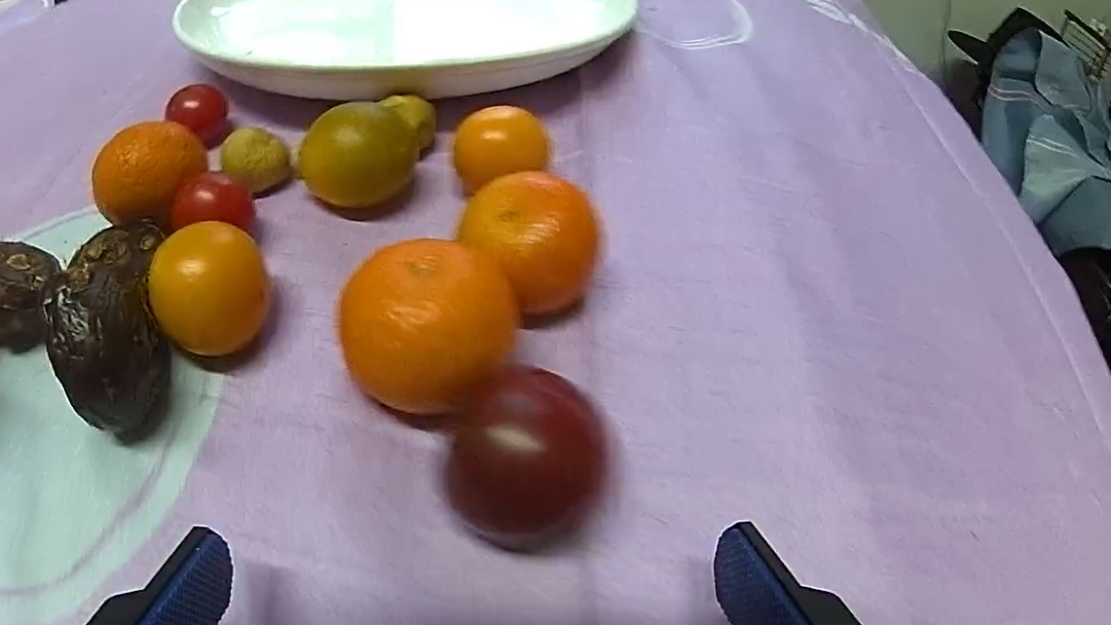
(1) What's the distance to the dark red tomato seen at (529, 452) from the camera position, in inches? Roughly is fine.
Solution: 5 in
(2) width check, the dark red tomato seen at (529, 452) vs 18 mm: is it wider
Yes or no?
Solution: yes
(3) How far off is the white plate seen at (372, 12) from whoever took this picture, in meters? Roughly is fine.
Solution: 0.31 m
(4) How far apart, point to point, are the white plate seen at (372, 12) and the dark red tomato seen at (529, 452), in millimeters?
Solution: 307 mm
